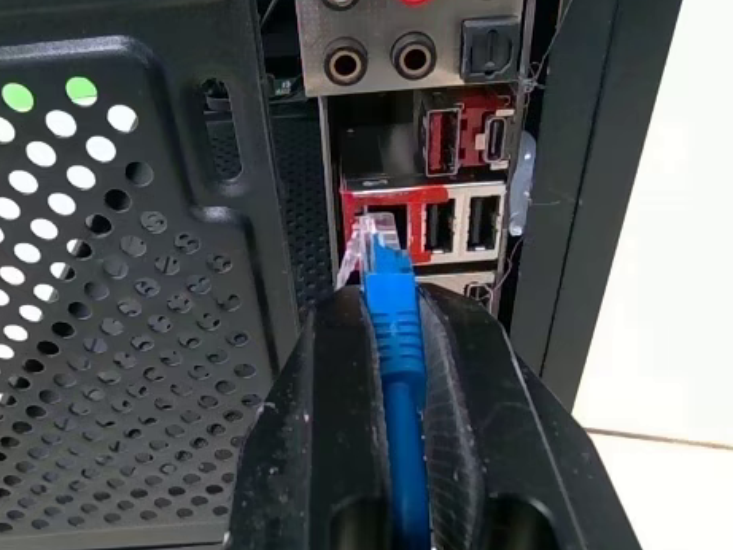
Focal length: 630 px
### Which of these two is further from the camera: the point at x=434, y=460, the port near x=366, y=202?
Probably the port near x=366, y=202.

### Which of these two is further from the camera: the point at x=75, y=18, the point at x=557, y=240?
Probably the point at x=557, y=240.

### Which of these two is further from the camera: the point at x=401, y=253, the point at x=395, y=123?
Probably the point at x=395, y=123.

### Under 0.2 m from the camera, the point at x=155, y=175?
yes

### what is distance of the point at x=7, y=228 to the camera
Somewhere near 0.111 m.

